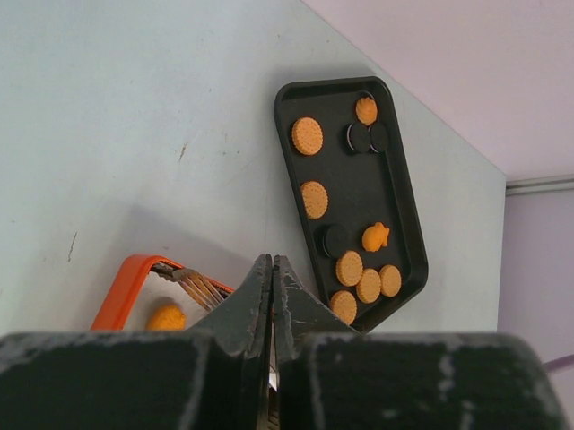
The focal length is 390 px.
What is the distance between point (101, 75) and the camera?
34.6 cm

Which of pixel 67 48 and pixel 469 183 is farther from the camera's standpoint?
pixel 469 183

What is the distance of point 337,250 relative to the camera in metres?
0.515

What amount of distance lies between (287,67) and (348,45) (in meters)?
0.137

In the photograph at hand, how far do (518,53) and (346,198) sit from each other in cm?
31.3

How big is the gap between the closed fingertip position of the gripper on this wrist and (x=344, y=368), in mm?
118

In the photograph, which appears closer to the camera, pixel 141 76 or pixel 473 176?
pixel 141 76

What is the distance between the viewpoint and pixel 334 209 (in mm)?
532

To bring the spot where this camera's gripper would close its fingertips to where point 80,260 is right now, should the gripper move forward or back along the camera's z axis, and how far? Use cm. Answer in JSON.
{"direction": "forward", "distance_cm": 17.6}

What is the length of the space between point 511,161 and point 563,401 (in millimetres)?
494

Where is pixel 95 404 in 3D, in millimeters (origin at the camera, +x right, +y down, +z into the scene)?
(-15, 15, 30)

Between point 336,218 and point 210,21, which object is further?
point 336,218

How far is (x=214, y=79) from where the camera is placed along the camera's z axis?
1.390 ft

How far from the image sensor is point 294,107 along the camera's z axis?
0.498m

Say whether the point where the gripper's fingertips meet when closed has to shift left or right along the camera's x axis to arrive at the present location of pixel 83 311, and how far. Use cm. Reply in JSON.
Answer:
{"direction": "left", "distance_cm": 16.9}

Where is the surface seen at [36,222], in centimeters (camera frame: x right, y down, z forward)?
(-20.4, 0.6, 30.6)

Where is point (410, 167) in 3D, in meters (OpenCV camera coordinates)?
(0.209, -0.080, 0.660)

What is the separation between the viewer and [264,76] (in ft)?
1.537

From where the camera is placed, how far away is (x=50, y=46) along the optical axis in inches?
12.63

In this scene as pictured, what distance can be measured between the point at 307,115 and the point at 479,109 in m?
0.364

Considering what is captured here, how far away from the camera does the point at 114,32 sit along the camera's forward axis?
1.168 feet

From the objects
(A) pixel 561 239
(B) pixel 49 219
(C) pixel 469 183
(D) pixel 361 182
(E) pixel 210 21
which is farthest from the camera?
(A) pixel 561 239

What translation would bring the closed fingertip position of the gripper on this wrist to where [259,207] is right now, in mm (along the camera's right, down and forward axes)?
(-27, -27, 303)

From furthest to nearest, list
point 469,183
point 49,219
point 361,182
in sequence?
1. point 469,183
2. point 361,182
3. point 49,219

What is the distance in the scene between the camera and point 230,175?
16.92 inches

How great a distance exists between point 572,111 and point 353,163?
0.393m

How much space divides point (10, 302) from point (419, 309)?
1.886 ft
